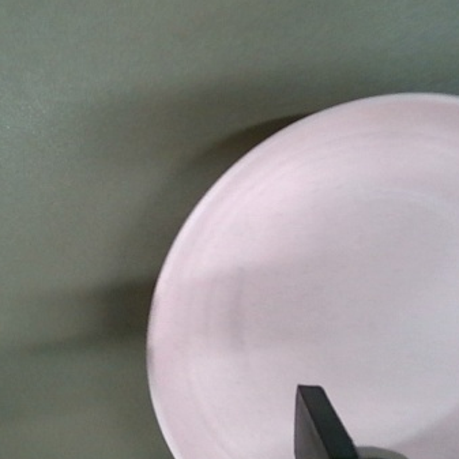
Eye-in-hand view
With 10cm more along my pointing direction, would I still be short of the pink plate near x=401, y=254? (yes/no) Answer: no
Looking at this frame, should the TCP go left to align with the pink plate near x=401, y=254? (yes/no) Answer: no
